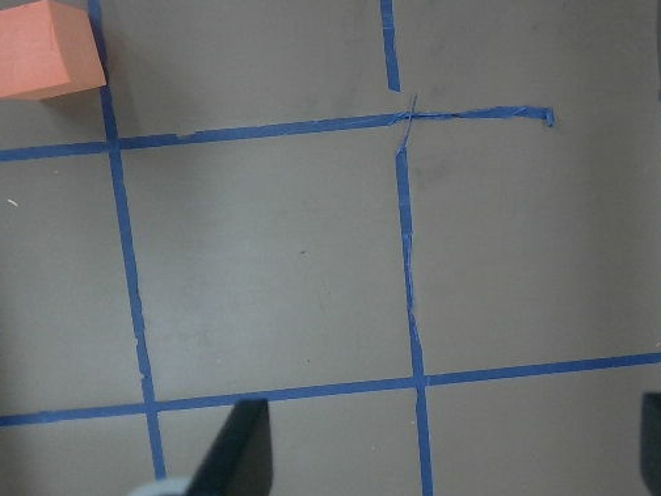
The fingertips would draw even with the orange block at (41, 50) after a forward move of 30.3 cm.
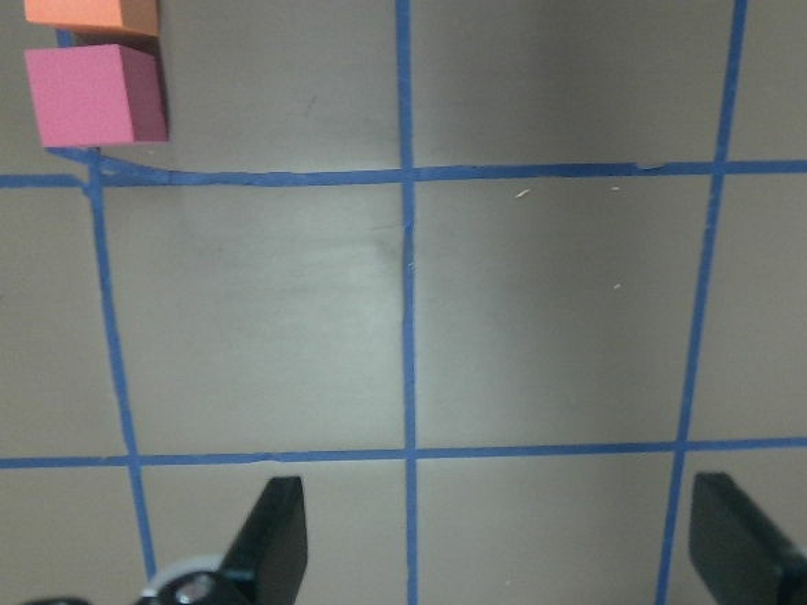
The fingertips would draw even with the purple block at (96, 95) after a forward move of 27.7 cm.
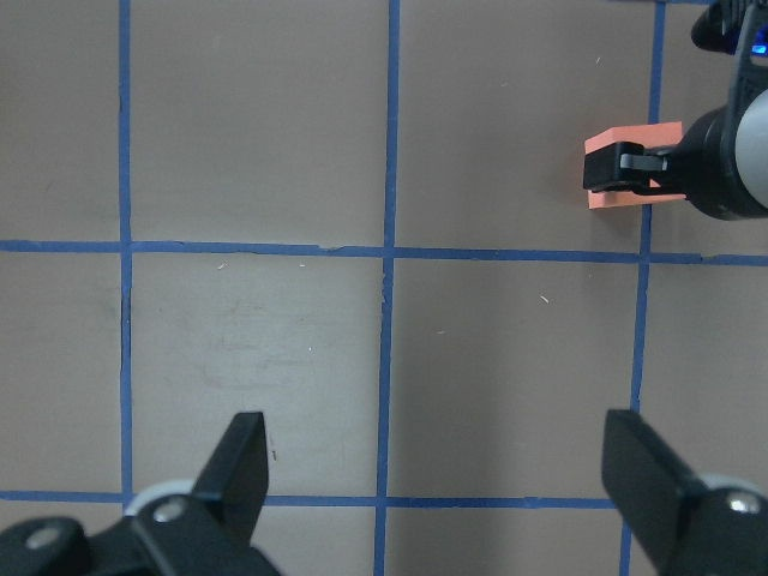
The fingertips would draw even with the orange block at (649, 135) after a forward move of 32.7 cm.
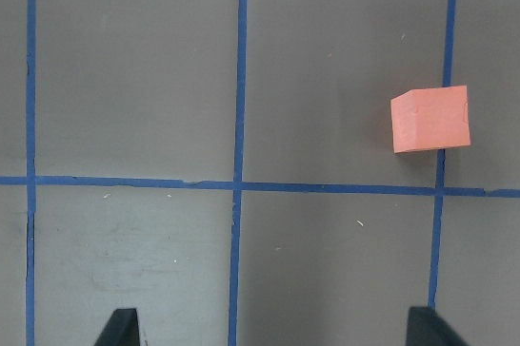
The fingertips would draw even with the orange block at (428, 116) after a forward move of 32.6 cm.
